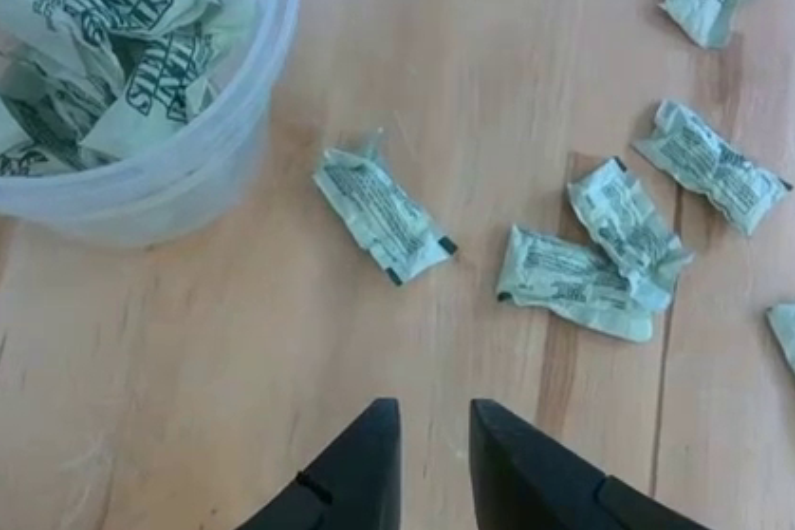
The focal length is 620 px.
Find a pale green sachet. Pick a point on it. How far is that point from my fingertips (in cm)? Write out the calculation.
Where the fingertips would meet: at (447, 433), depth ≈ 10.9 cm
Pale green sachet: at (613, 206), depth ≈ 21.8 cm
Ahead = object depth - fingertip depth = 21.8 - 10.9 = 10.9 cm
Right of the fingertips ≈ 6.9 cm
Down from the fingertips ≈ -6.1 cm
Total distance = √(ahead² + right² + down²) = √(10.9² + 6.9² + (-6.1)²) = 14.3 cm
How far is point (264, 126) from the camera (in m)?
0.21
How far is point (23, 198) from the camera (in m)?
0.11
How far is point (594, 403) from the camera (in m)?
0.21
